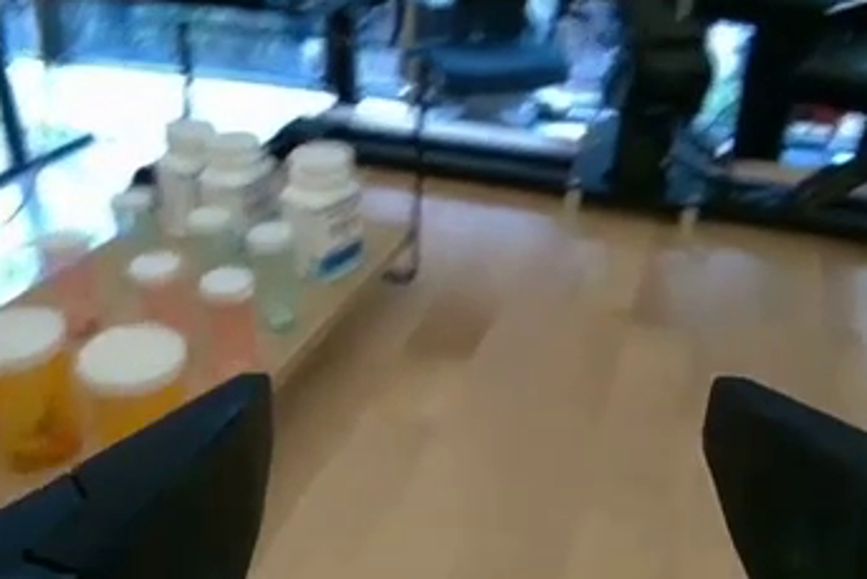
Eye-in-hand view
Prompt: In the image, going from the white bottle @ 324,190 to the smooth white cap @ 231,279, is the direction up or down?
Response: down

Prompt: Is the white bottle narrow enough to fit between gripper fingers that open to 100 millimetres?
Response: yes

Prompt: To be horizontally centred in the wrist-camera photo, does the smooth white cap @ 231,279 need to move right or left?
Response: right

